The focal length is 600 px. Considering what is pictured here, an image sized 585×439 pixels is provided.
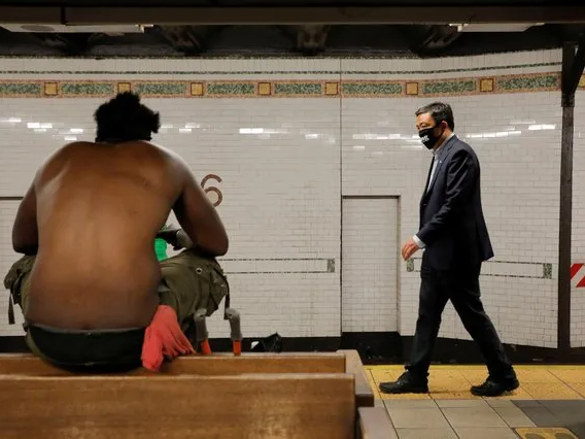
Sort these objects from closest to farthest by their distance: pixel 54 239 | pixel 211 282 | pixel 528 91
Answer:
pixel 54 239 → pixel 211 282 → pixel 528 91

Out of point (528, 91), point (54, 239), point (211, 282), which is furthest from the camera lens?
point (528, 91)

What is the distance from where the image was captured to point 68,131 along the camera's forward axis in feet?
22.9

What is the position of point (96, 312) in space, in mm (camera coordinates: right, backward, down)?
(-757, -2352, 360)

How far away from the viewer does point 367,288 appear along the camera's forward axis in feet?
23.6

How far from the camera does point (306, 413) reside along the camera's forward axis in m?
2.23

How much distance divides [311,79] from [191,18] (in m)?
3.21

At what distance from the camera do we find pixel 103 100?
695 centimetres

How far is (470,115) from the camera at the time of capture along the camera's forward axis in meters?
6.70

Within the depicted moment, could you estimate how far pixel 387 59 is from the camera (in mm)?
6879

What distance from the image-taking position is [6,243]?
23.2 feet

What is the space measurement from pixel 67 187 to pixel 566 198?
5.40 m

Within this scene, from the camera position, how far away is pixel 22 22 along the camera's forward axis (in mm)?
3809

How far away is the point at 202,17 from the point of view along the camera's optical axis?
3833 millimetres

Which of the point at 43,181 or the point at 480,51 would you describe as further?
the point at 480,51

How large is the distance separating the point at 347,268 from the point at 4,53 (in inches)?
182

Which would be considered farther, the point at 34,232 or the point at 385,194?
the point at 385,194

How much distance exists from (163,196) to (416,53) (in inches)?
201

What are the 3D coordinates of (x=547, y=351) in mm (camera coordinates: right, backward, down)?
(2748, -6458, 1427)

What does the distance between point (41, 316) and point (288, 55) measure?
5.13 metres

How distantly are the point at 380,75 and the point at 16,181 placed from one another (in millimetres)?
4315

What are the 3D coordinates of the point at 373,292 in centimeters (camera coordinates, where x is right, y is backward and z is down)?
(97, -719, 87)
